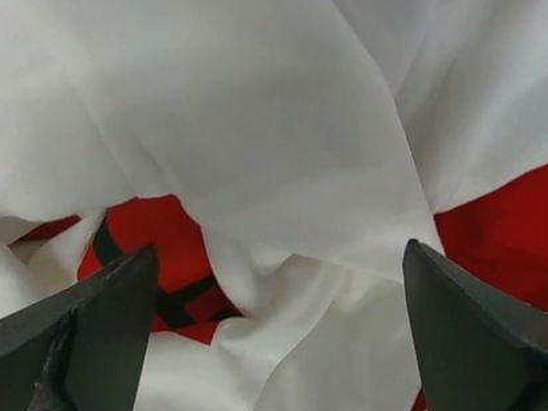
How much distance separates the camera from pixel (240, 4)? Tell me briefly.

It's roughly 138 mm from the lens.

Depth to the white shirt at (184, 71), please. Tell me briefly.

141 mm or so.

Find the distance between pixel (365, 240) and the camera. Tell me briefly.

The camera is 163 mm from pixel (365, 240).

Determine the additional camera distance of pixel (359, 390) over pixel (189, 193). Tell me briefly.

Something like 30 mm.

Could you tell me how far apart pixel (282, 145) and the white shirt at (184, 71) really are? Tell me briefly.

That's roughly 34 mm.

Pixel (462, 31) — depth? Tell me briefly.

Pixel (462, 31) sits about 155 mm away.

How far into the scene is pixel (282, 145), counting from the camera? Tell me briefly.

Its depth is about 151 mm.

